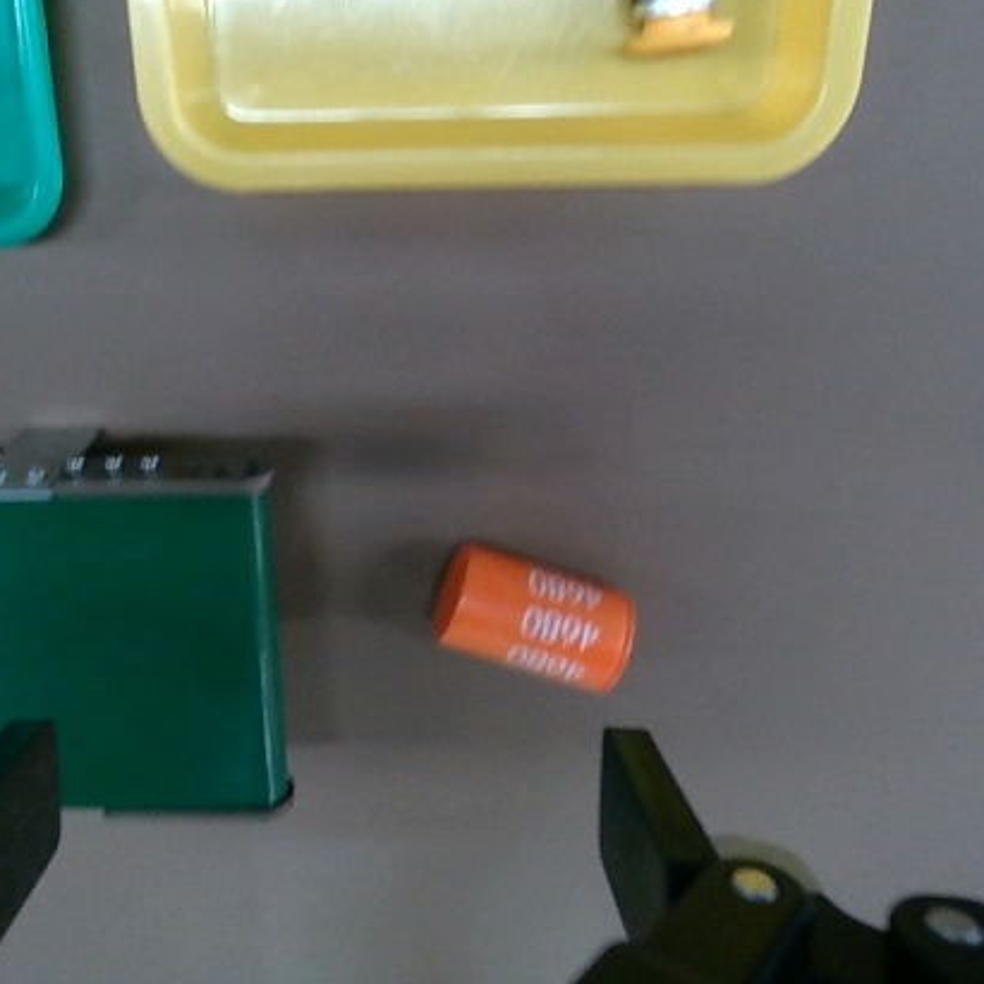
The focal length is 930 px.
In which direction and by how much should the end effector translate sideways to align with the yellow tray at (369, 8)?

0.2 cm right

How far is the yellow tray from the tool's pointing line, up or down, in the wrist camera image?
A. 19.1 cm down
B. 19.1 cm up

B

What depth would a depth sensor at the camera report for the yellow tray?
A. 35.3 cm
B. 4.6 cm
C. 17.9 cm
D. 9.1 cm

A

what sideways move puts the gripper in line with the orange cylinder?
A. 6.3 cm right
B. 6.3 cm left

A

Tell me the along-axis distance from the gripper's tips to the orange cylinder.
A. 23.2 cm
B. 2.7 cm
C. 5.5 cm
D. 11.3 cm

A

